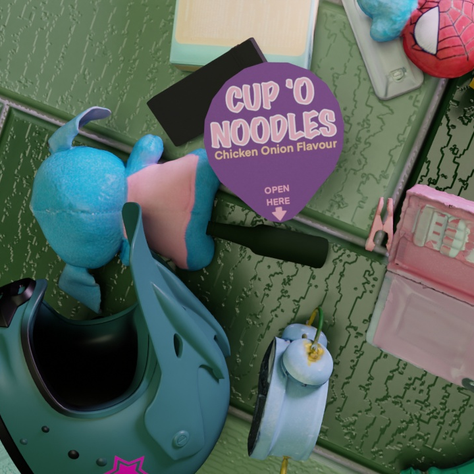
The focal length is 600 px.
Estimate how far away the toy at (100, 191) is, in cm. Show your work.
Edge pixels: (98, 107), (98, 313)
Real size ≈ 21.4 cm
Size in the image = 313 − 107 = 206 px
Depth = focal length × real size / size in the image = 600 × 21.4 / 206 = 62.3 cm
